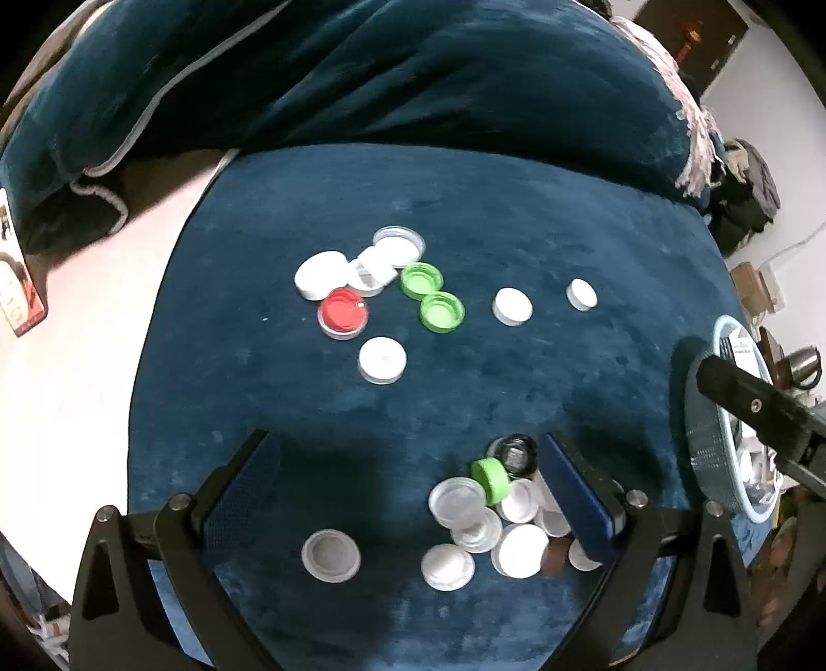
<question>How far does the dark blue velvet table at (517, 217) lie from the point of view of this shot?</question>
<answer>Roughly 0.331 metres from the viewpoint.</answer>
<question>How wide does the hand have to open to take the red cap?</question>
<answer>0.031 metres or so.</answer>
